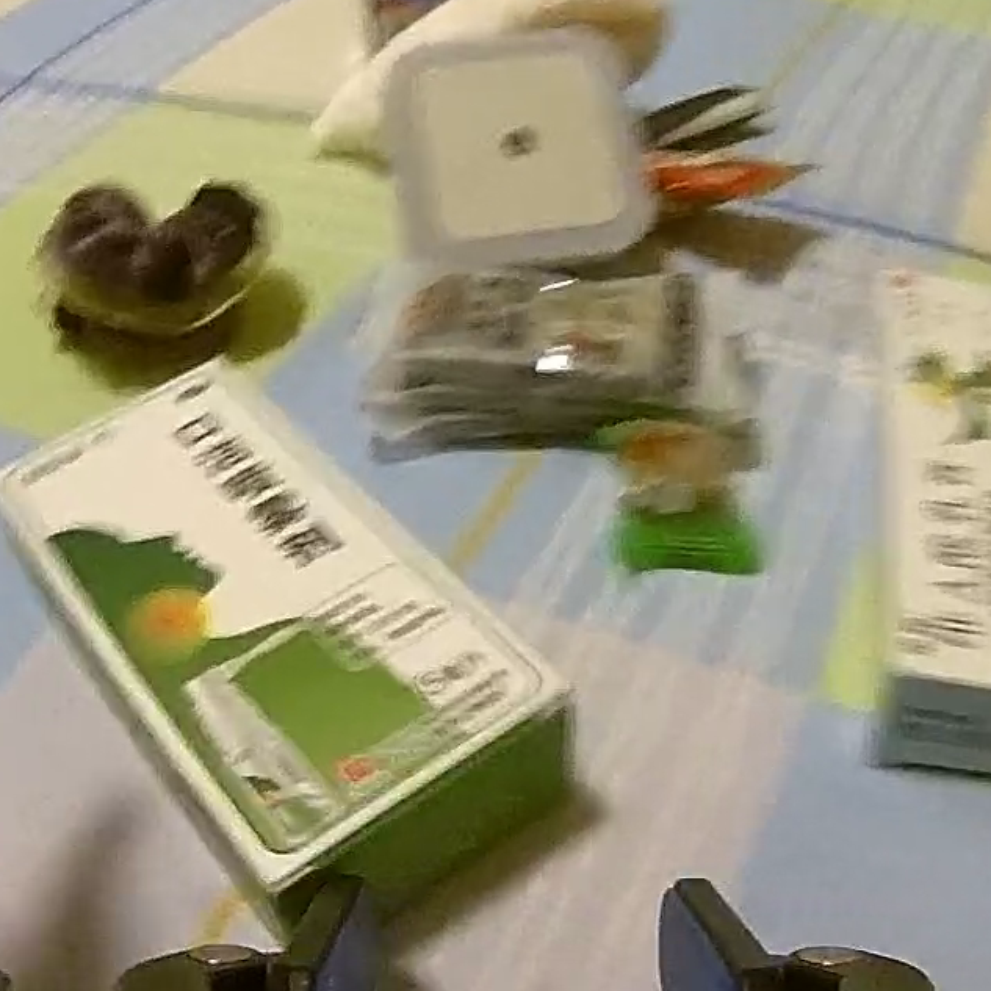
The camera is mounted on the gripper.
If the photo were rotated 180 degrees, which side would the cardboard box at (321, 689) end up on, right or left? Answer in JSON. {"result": "right"}
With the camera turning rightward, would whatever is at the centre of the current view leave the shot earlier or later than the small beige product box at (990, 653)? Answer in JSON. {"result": "earlier"}
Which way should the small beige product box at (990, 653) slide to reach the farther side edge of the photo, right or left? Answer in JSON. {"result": "left"}
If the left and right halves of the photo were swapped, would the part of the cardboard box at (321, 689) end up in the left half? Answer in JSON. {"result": "no"}
